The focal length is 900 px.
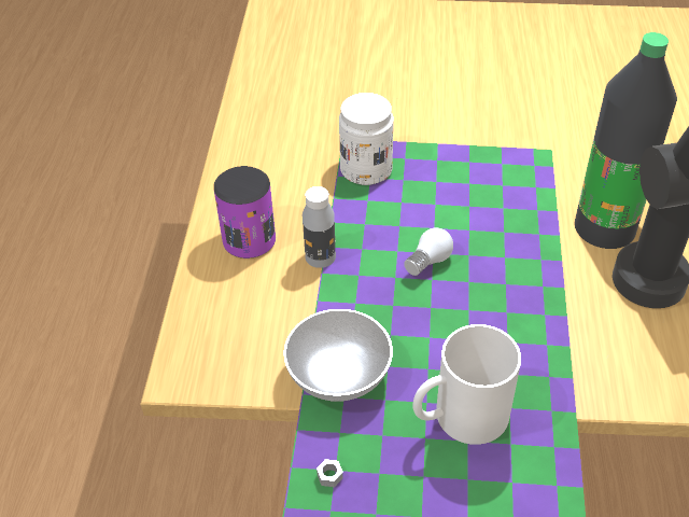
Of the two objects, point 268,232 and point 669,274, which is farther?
point 268,232

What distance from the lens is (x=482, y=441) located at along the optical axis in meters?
1.026

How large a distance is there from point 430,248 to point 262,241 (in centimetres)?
22.8

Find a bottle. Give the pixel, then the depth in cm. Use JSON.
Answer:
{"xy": [319, 228], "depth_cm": 117.1}

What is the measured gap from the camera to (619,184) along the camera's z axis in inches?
45.53

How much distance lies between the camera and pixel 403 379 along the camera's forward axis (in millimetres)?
1095

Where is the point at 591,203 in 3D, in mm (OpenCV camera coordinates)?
(335, -75, 1205)

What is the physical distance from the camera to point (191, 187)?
102.98 inches

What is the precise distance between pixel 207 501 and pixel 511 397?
111.0 cm

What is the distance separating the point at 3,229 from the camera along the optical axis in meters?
2.510

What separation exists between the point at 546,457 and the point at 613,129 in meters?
0.412

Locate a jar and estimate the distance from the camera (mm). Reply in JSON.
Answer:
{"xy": [366, 138], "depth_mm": 1267}

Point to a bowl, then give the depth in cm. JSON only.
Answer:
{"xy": [338, 354], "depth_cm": 111.8}

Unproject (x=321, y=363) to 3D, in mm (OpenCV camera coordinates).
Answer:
(-28, 130, 1110)

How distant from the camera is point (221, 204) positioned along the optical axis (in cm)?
117.7

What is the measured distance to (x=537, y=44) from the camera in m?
1.591

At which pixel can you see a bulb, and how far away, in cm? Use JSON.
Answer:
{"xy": [430, 250], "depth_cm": 119.3}

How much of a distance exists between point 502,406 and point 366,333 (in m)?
0.207

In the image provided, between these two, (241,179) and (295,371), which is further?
(241,179)

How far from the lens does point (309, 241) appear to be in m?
1.194
